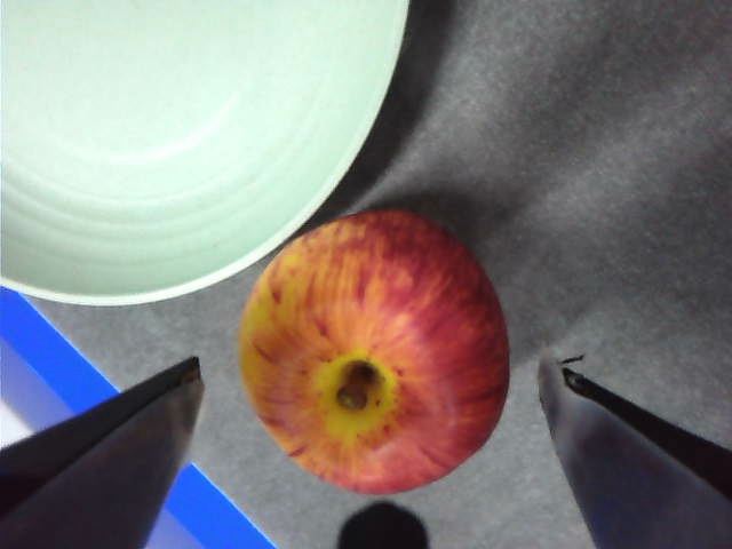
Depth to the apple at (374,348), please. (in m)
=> It's 0.114 m away.
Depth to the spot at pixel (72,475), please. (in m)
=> It's 0.081 m away.
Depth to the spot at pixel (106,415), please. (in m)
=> It's 0.095 m away.
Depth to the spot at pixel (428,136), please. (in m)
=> It's 0.165 m away.
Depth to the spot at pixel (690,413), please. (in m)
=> It's 0.174 m away.
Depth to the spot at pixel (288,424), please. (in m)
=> It's 0.124 m away.
